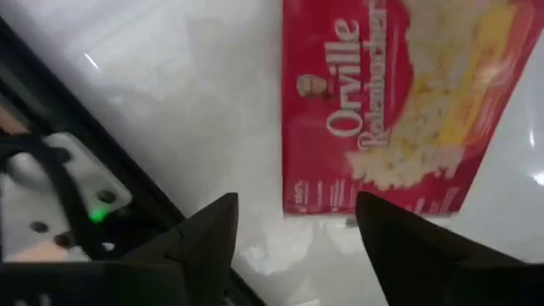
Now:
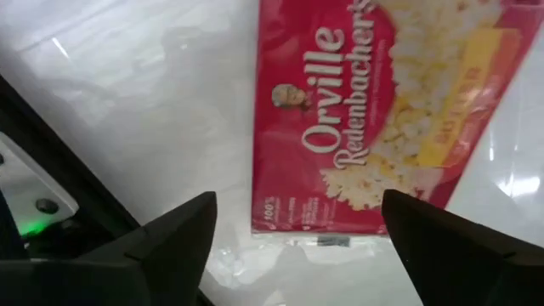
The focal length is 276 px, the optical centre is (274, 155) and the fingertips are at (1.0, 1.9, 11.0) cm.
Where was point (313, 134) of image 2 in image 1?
[336, 120]
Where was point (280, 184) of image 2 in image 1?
[309, 169]
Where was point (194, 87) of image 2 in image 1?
[222, 81]
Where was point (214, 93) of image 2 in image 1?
[242, 86]
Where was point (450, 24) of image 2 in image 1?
[462, 3]
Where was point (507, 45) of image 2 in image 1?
[522, 20]
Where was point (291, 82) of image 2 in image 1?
[314, 72]
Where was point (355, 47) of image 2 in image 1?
[371, 34]
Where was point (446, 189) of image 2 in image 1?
[470, 165]
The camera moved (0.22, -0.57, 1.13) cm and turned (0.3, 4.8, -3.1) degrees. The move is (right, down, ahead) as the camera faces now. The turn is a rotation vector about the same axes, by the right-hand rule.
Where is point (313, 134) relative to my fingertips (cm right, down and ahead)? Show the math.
Match in image 1: (336, 120)
Lens distortion: small
With the camera's turn undone = (336, 120) rotated by (-0.3, -4.8, 3.1) degrees = (314, 125)
Shift in y = 125 − 134 = -9 px, too small to triangulate
Depth ≈ 11.8 cm
Right of the camera = (x − centre x) × depth / focal length = (313 − 274) × 11.8 / 276 = 1.7 cm
Down from the camera = (y − centre y) × depth / focal length = (134 − 155) × 11.8 / 276 = -0.9 cm
From the fingertips = (right, down, depth) − fingertips = (1.7, -0.9, 11.8) − (1.0, 1.9, 11.0) = (0.7, -2.8, 0.8) cm
Would the fingertips close on that exact spot? no
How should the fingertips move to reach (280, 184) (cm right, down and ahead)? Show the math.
Match in image 1: (309, 169)
Lens distortion: small, but the shift is too small to rely on once the turn is undone
Depth ≈ 13.3 cm
Right of the camera = (x − centre x) × depth / focal length = (280 − 274) × 13.3 / 276 = 0.3 cm
Down from the camera = (y − centre y) × depth / focal length = (184 − 155) × 13.3 / 276 = 1.4 cm
From the fingertips = (right, down, depth) − fingertips = (0.3, 1.4, 13.3) − (1.0, 1.9, 11.0) = (-0.7, -0.5, 2.3) cm
Would the fingertips close on that exact spot? no
